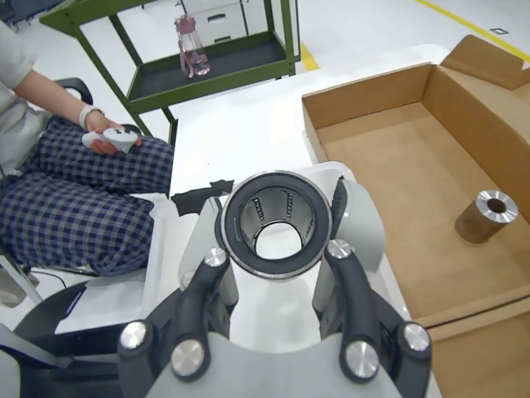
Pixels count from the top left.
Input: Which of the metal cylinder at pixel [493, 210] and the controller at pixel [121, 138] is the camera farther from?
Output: the controller
